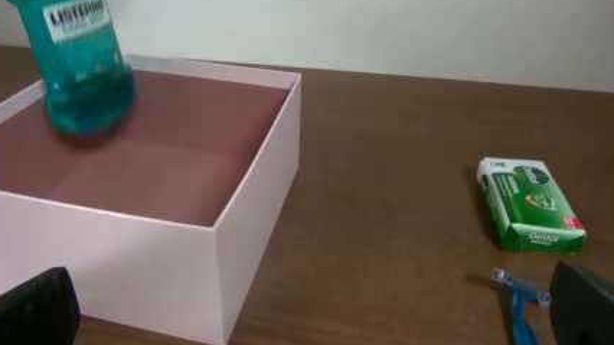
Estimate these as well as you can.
The correct sideways move for the gripper to avoid the teal mouthwash bottle at (x=61, y=0) is to the right.
Direction to move the gripper sideways, toward the green packet at (x=538, y=224): right.
In this shot, the vertical image direction of the green packet at (x=538, y=224) with respect to the teal mouthwash bottle at (x=61, y=0) is down.
